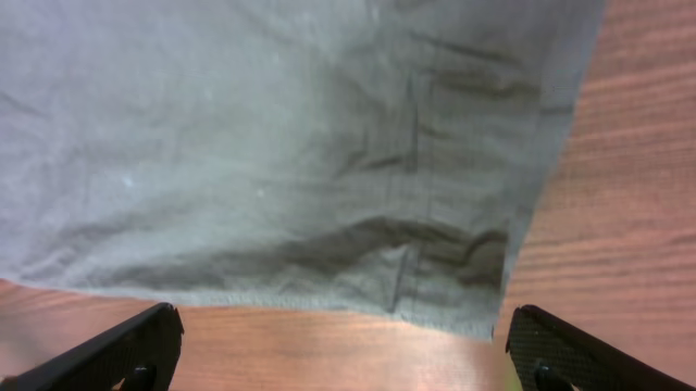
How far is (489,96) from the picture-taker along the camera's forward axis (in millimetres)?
157

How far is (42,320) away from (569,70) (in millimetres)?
505

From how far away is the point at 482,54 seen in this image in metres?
0.149

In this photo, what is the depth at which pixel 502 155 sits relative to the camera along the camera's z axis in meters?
0.170

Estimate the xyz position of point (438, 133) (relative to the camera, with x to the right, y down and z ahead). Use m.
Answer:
(0.046, -0.030, 0.171)

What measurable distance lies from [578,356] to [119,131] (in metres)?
0.245

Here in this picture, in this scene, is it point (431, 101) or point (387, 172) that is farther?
point (387, 172)

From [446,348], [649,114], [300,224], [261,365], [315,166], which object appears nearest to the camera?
[649,114]

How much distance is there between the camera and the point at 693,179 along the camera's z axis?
0.157 meters

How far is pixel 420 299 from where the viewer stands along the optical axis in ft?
0.750

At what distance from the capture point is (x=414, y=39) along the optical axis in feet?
0.499

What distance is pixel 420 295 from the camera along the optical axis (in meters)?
0.228

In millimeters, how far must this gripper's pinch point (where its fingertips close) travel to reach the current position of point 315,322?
187

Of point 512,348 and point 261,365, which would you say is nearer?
point 512,348

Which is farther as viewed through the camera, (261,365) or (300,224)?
(261,365)

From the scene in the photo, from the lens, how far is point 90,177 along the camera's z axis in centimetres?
24.1

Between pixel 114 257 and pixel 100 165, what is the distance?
0.091 m

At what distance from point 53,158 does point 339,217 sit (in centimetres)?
20.2

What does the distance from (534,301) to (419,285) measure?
0.069 m

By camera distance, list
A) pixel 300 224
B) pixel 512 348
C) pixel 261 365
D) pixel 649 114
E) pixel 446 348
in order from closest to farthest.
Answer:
pixel 512 348
pixel 649 114
pixel 300 224
pixel 446 348
pixel 261 365

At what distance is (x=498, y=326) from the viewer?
0.229 m

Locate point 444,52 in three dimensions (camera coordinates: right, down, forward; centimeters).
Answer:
(4.3, -6.1, 15.2)

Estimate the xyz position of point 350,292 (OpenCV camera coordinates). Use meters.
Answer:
(0.004, 0.068, 0.242)

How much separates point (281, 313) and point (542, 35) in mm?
242

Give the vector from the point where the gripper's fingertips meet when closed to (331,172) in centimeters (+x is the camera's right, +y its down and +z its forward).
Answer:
(-0.7, -4.7, 10.2)

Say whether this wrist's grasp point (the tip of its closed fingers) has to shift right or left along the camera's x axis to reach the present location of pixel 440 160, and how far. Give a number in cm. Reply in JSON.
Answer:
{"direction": "right", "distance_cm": 4.9}

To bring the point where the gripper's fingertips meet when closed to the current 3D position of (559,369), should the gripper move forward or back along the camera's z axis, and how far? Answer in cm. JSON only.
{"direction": "back", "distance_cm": 1.9}
